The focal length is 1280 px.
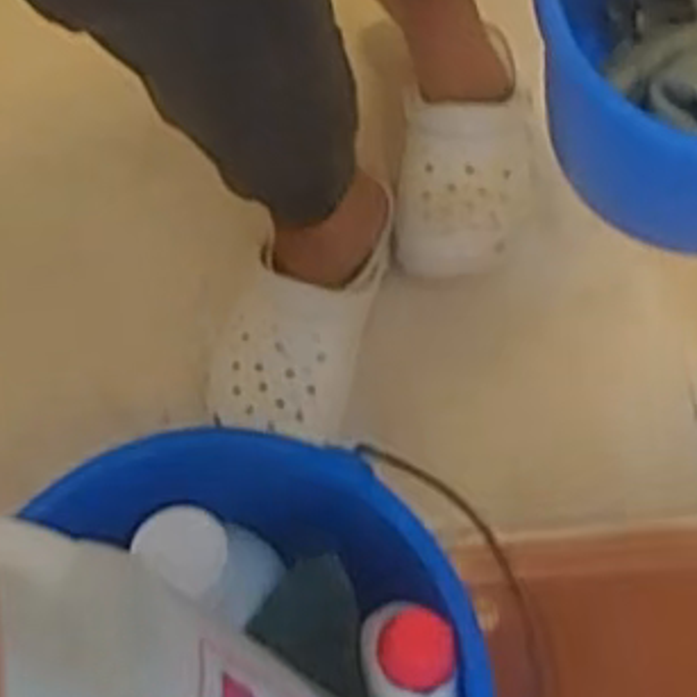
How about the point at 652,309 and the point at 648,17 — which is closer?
the point at 648,17

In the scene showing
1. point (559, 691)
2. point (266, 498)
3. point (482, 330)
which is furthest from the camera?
point (482, 330)

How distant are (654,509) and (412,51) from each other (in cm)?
38.0

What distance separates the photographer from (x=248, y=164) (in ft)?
2.594

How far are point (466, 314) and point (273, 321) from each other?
142 millimetres

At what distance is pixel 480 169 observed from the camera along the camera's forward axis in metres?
0.933

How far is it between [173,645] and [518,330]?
49.4cm

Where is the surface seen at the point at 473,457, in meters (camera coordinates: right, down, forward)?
(0.085, 0.074, 0.876)

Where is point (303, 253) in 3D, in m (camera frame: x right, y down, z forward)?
(-0.031, -0.066, 0.882)

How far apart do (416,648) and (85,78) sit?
66.5cm

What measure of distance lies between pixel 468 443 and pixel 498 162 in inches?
8.34

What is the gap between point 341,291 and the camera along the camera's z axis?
0.902 metres

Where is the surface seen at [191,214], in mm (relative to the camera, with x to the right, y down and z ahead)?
(-131, -113, 1067)

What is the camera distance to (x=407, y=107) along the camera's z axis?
95.9 centimetres

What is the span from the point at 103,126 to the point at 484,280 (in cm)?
35.7

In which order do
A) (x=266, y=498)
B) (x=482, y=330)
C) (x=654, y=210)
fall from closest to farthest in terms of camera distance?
(x=654, y=210) < (x=266, y=498) < (x=482, y=330)

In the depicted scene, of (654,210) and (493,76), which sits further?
(493,76)

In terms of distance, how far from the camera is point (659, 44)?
45.1cm

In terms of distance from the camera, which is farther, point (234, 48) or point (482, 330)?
point (482, 330)

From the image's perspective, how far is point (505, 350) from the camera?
3.020ft

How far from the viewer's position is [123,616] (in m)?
0.494

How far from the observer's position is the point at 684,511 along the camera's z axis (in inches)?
33.95

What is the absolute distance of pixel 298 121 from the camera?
0.724 metres
